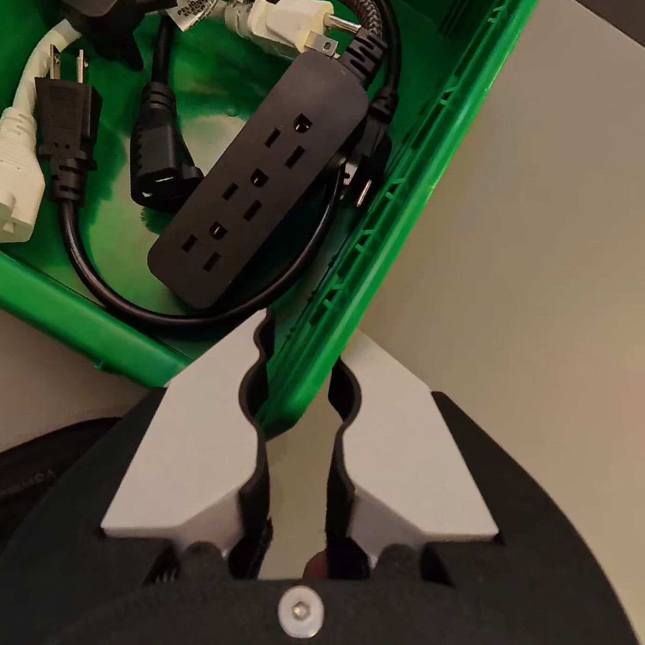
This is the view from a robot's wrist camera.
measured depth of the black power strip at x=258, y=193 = 174 mm.
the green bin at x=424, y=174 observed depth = 119 mm.
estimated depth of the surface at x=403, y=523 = 63 mm.
